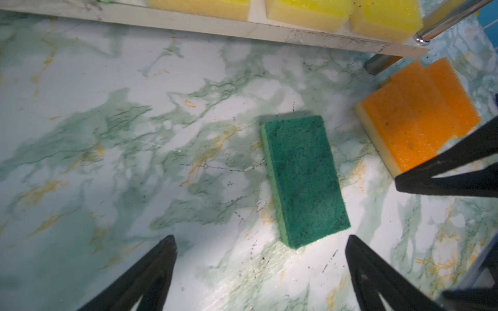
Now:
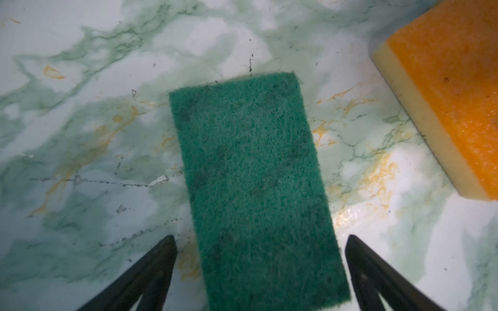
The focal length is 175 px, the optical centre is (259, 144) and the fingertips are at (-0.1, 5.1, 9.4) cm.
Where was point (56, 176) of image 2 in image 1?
[193, 163]
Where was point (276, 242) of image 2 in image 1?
[317, 198]
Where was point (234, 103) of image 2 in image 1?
[296, 129]
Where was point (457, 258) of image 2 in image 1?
[395, 216]
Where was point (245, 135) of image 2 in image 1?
[301, 145]
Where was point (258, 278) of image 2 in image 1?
[310, 215]
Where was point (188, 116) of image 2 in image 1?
[276, 134]
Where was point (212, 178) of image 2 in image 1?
[287, 165]
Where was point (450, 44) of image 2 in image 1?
[388, 107]
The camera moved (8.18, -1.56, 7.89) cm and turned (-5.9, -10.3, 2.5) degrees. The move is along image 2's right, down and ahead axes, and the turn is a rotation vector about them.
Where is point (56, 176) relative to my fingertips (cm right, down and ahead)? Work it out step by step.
Same point in image 1: (193, 163)
Lens distortion: small
Without the rotation = (193, 163) rotated by (5.9, 10.3, -2.5) degrees = (228, 146)
Disparity in x = 228 − 56 = 172 px
Pixels from centre = 228 − 259 = -31 px
Depth = (focal length × move right − pixels from centre × move ahead) / disparity = (175 × 8.18 − (-31) × 7.89) / 172 = (1431.5 − (-244.59)) / 172 = 1676.09 / 172 = 9.7 cm
Right of the camera = (x − centre x) × depth / focal length = (56 − 259) × 9.7 / 175 = -11.3 cm
Down from the camera = (y − centre y) × depth / focal length = (176 − 144) × 9.7 / 175 = 1.8 cm
Offset = (right, down, depth) − fingertips = (-11.3, 1.8, 9.7) − (-0.1, 5.1, 9.4) = (-11.2, -3.3, 0.3) cm
If I closed now, would that point be between the fingertips? no
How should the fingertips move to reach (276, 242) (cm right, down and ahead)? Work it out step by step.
Same point in image 1: (317, 198)
Lens distortion: small
Without the rotation = (317, 198) rotated by (5.9, 10.3, -2.5) degrees = (355, 179)
Disparity in x = 355 − 276 = 79 px
Pixels from centre = 355 − 259 = 96 px
Depth = (focal length × move right − pixels from centre × move ahead) / disparity = (175 × 8.18 − 96 × 7.89) / 79 = (1431.5 − 757.44) / 79 = 674.06 / 79 = 8.5 cm
Right of the camera ≈ 0.8 cm
Down from the camera ≈ 4.5 cm
Offset = (right, down, depth) − fingertips = (0.8, 4.5, 8.5) − (-0.1, 5.1, 9.4) = (0.9, -0.6, -0.9) cm
If I closed now, would that point be between the fingertips? yes
